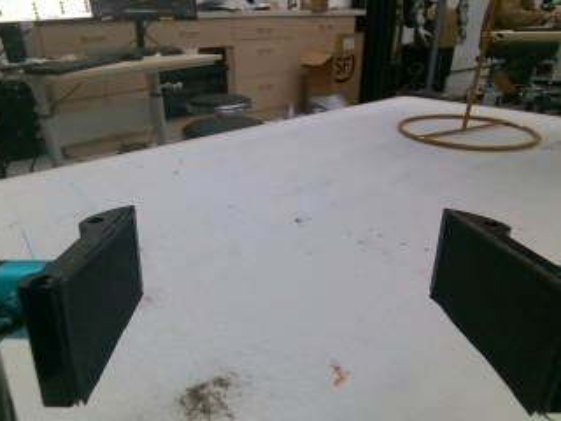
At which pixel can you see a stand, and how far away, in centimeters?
(468, 134), 49 cm
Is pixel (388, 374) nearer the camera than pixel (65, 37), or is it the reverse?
pixel (388, 374)
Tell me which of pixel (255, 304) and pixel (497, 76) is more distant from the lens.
pixel (497, 76)
